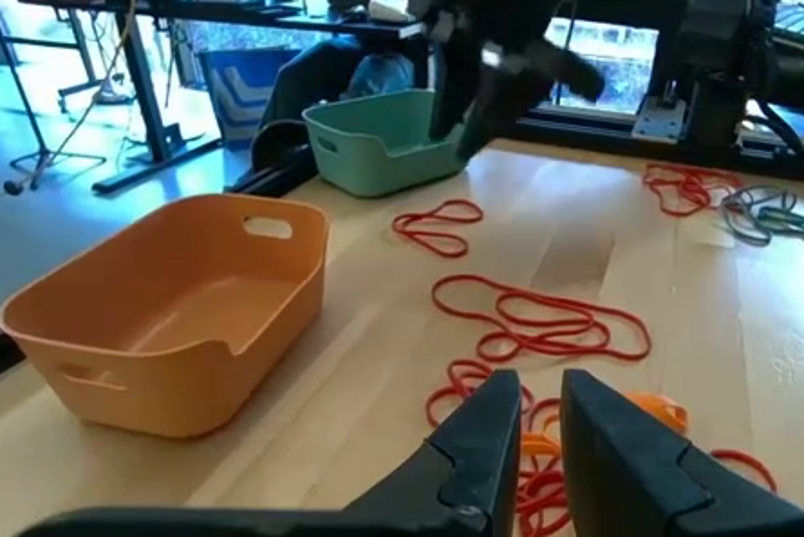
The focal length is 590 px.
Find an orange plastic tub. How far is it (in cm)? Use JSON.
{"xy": [152, 328], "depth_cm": 33.3}
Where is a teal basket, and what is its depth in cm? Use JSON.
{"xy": [378, 154], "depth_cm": 48.8}
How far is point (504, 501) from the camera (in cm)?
7.4
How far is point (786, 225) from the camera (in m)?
0.50
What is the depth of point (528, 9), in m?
0.39
